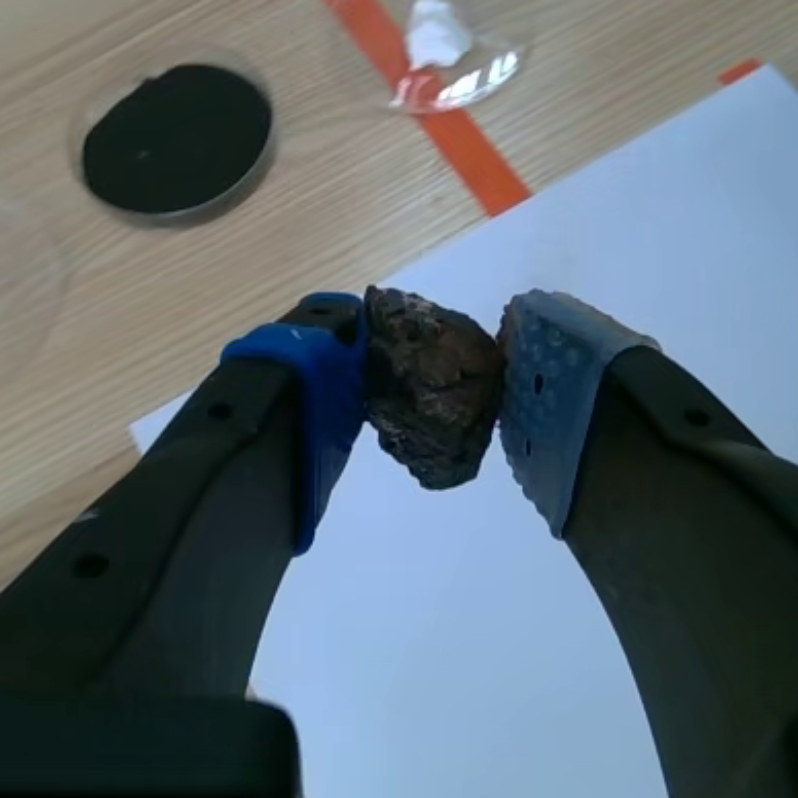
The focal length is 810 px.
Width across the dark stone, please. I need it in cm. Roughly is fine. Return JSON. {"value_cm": 2}
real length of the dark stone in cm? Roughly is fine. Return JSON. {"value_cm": 3}
